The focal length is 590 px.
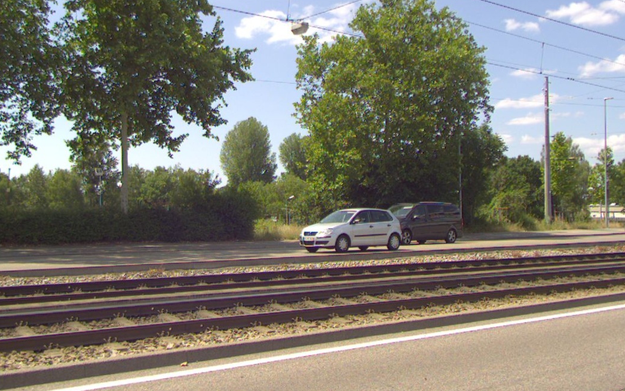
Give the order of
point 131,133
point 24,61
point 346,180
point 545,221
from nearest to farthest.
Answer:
point 24,61 < point 131,133 < point 346,180 < point 545,221

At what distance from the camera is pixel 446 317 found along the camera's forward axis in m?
7.94

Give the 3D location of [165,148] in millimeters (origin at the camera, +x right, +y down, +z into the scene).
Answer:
(-7811, -2401, 30438)

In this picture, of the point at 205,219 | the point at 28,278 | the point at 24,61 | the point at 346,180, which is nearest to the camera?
the point at 28,278

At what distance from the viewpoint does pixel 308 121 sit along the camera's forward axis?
34.5 meters

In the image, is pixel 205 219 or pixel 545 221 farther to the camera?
pixel 545 221

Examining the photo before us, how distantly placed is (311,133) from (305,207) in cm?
814

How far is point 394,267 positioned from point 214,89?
17936 mm

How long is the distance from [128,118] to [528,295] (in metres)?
23.3

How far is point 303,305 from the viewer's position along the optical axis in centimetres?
818

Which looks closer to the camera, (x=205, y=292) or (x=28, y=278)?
(x=205, y=292)

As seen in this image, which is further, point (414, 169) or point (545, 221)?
point (545, 221)

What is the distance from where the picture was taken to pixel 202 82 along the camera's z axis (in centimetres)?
2426

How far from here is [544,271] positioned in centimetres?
1464

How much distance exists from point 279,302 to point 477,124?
37.6m

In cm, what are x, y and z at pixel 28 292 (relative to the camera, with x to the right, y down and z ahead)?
(-499, 165, 975)

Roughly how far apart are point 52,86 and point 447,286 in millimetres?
19456

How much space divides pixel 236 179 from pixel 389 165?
1141cm

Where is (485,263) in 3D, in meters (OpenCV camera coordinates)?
(4.31, 1.67, 15.82)

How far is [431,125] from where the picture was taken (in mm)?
37338

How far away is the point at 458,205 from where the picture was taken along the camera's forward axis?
41.9 metres

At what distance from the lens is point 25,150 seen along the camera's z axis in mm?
24378

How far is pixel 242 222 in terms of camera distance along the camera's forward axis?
30051 mm
